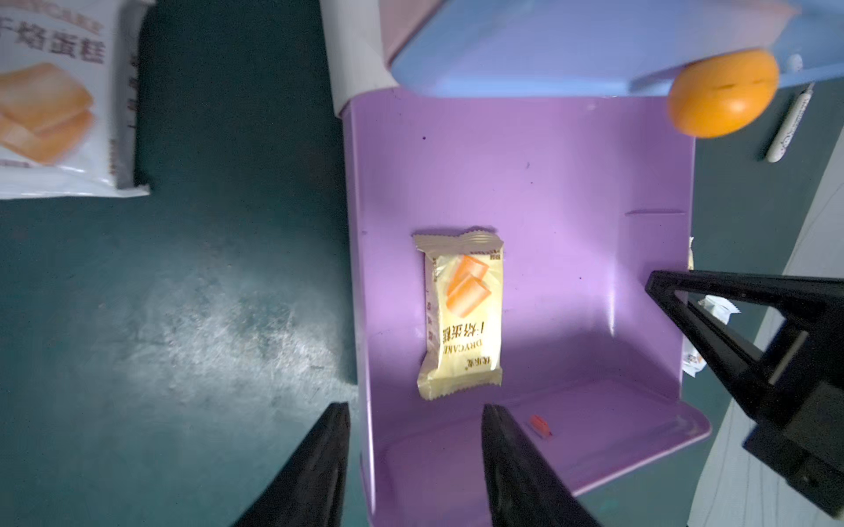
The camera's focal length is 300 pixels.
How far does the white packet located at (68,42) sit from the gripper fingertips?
About 0.173 metres from the white packet located at (68,42).
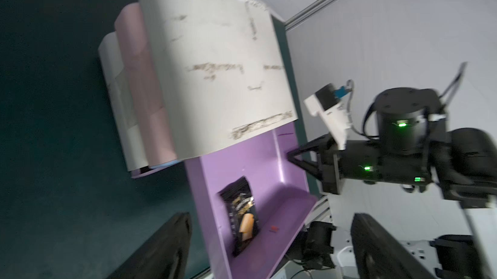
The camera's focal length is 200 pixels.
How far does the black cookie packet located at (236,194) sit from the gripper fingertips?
About 0.192 metres from the black cookie packet located at (236,194).
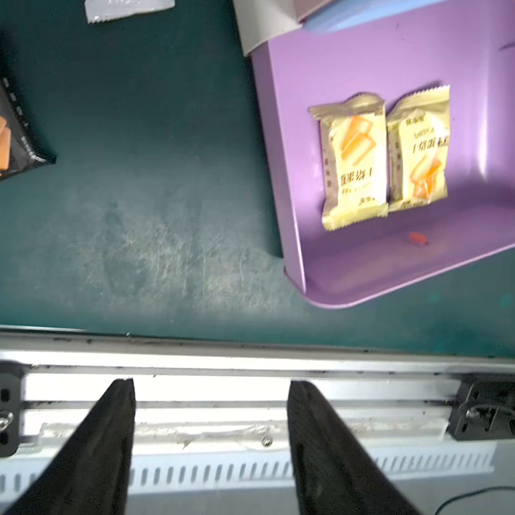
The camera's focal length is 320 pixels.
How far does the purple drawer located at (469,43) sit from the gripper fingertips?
About 0.299 metres from the purple drawer located at (469,43).
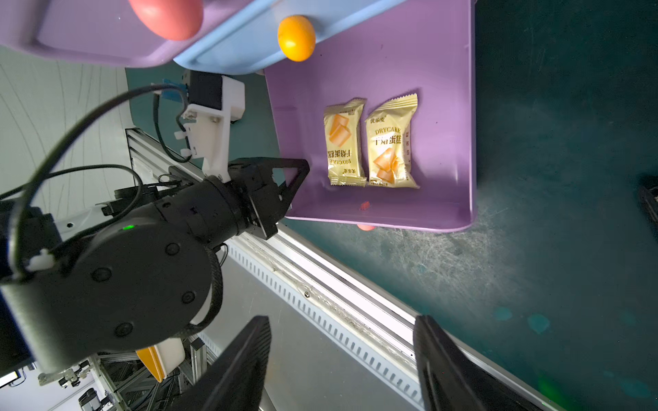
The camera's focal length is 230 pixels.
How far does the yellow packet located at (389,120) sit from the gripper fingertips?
About 0.196 metres from the yellow packet located at (389,120).
